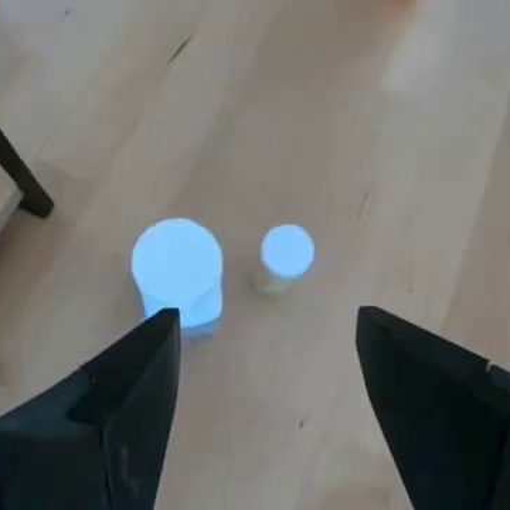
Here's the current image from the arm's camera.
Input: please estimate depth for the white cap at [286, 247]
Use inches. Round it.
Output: 9
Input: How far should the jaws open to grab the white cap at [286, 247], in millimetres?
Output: 26
